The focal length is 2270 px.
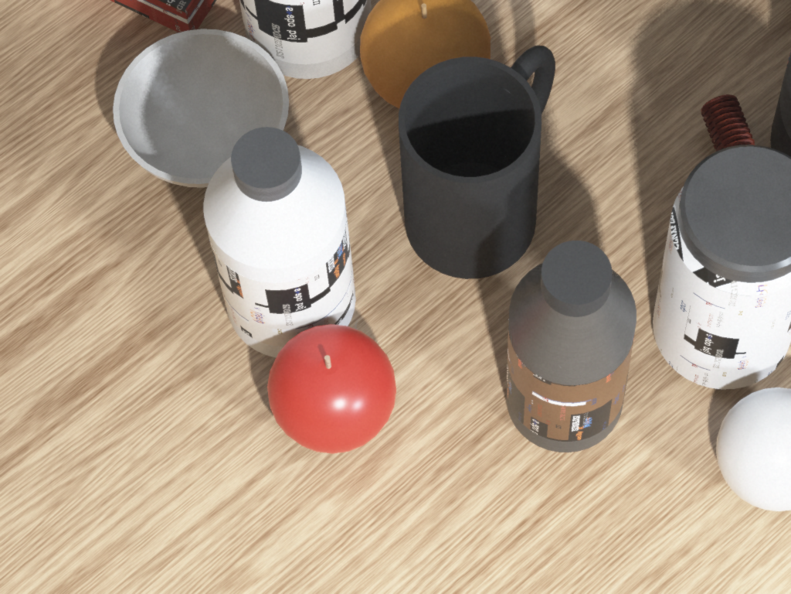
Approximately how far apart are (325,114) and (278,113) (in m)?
0.032

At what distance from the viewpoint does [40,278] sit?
1129 mm

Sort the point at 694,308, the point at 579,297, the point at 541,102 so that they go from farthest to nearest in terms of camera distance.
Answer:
the point at 541,102 > the point at 694,308 > the point at 579,297

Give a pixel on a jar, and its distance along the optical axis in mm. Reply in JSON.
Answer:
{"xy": [728, 270], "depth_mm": 975}

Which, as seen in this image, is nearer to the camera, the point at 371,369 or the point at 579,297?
the point at 579,297

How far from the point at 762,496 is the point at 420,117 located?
0.238 metres

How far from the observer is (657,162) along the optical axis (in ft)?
3.754

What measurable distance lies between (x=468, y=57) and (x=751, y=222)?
0.161m

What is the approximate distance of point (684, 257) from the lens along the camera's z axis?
994 mm

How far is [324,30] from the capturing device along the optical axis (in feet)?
3.708

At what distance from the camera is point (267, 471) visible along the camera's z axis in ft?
3.554

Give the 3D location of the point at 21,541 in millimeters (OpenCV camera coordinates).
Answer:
(-177, 115, 1073)

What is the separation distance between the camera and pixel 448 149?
1126 millimetres

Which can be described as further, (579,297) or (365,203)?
(365,203)

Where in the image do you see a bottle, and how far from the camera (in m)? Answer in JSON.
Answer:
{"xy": [569, 349], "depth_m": 0.983}

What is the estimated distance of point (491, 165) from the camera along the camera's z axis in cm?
114.1

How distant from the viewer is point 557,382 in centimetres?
100.4

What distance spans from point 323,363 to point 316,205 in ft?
0.264

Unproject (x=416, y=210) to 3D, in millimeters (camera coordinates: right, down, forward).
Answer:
(10, -41, 1080)
